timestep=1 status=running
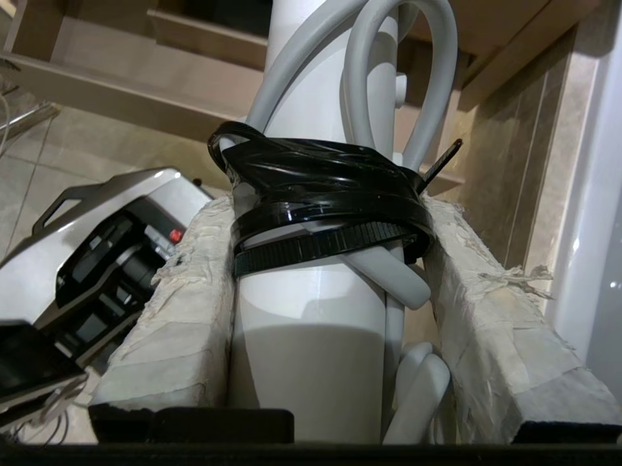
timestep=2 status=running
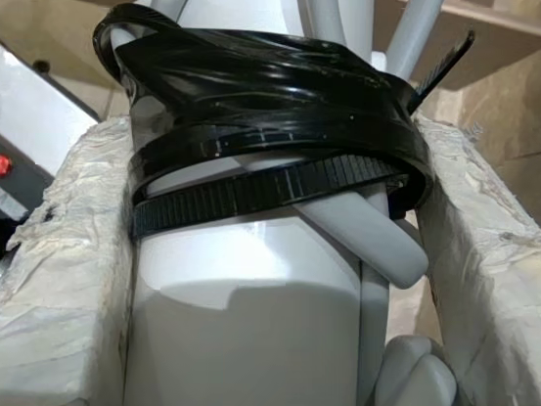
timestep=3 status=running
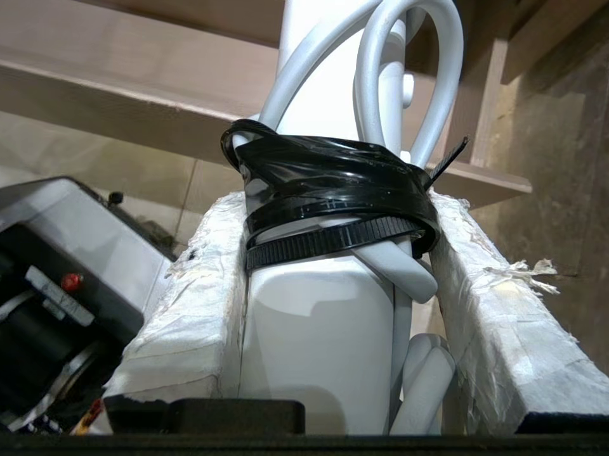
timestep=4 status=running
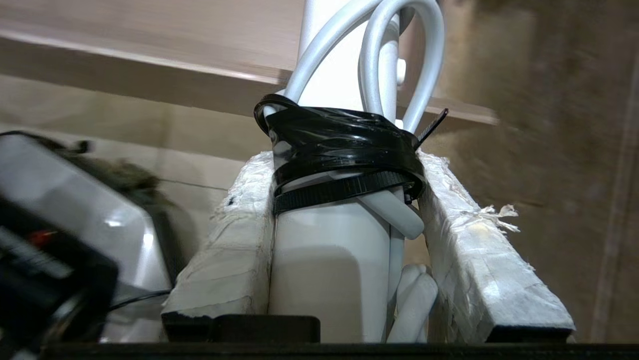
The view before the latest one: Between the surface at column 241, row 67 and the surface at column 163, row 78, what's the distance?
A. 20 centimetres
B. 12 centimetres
B

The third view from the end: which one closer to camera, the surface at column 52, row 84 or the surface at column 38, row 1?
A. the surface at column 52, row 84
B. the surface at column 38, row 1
A

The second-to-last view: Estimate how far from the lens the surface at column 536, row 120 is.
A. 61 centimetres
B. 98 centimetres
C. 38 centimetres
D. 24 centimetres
A

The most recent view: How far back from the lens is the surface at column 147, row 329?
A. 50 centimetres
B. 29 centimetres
A

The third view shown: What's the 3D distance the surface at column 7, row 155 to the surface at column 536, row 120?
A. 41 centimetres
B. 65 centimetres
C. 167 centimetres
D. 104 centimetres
D

